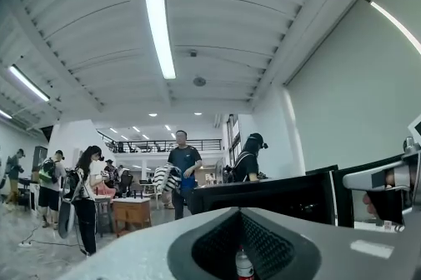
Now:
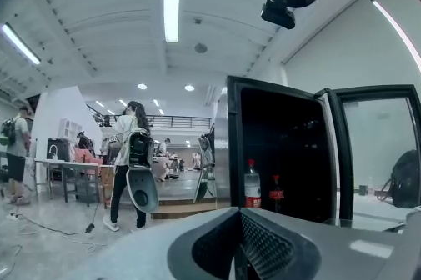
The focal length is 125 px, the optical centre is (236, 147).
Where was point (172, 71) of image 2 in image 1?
[176, 102]
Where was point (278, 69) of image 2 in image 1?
[281, 90]
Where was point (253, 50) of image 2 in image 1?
[253, 74]
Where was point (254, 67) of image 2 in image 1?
[257, 91]
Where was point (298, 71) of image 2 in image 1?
[302, 89]
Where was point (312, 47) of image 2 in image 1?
[313, 64]
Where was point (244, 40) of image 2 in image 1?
[243, 65]
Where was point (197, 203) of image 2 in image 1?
hidden
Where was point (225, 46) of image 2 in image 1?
[224, 73]
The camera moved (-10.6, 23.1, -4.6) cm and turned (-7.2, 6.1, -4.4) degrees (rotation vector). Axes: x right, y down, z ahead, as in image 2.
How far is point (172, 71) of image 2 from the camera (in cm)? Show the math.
In image 1: (176, 102)
Lens distortion: too large to triangulate
Depth by eye ≈ 229.8 cm
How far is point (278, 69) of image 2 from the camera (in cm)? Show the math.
In image 1: (281, 90)
Lens distortion: too large to triangulate
Depth by eye ≈ 193.2 cm
